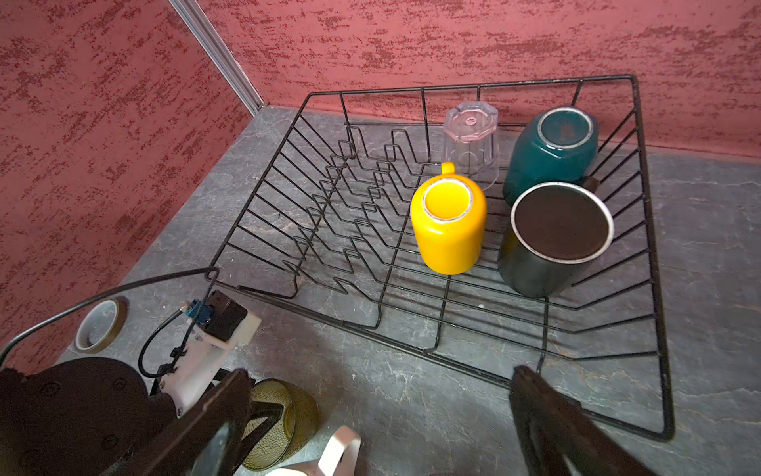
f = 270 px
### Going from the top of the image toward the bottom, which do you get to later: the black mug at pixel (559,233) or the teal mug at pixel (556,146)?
The black mug.

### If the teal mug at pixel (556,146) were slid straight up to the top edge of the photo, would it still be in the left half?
No.

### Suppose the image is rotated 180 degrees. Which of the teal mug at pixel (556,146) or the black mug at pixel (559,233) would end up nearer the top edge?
The black mug.

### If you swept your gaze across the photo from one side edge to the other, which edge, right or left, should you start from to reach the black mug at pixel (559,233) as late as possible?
Left.

